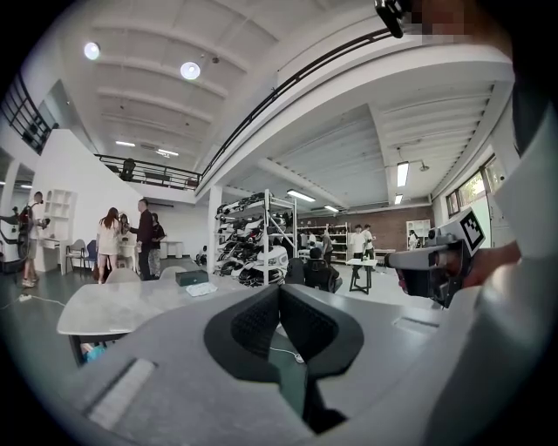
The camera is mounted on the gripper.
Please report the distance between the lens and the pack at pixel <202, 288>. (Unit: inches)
31 in

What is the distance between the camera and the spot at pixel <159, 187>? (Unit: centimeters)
376 cm

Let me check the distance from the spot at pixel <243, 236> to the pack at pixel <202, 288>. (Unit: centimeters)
118 cm

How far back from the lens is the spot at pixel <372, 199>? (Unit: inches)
184 in

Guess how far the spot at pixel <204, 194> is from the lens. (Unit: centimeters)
392 cm

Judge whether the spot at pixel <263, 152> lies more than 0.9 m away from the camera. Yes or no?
yes

